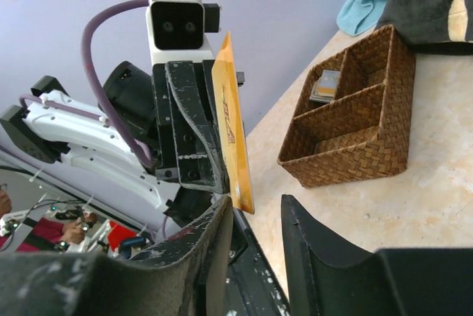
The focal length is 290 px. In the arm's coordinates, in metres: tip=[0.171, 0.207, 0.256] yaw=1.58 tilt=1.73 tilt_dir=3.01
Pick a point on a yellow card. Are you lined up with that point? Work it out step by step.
Yellow card: pixel (223, 72)
Where the gripper would land if it went straight down: (258, 199)
Offset right in the picture ≈ 0.021 m (measured in the arm's xy plane; from this camera angle, the point appears left of the landing spot)
Offset up in the picture ≈ 0.041 m
Picture right, in the arm's axes = (cos(yaw), sin(yaw)) = (cos(1.58), sin(1.58)) = (-0.009, 1.000)
Picture up, in the arm's axes = (-sin(yaw), cos(yaw)) = (-1.000, -0.009)
Move = offset right × picture right + offset up × picture up = 0.021 × (-0.009, 1.000) + 0.041 × (-1.000, -0.009) = (-0.041, 0.021) m
New position = tip + move = (0.171, 0.207) + (-0.041, 0.021) = (0.130, 0.228) m
Distance to move = √((-0.041)² + 0.021²) = 0.046 m
Lined up (within 0.02 m)? 0.046 ≥ 0.02, so no
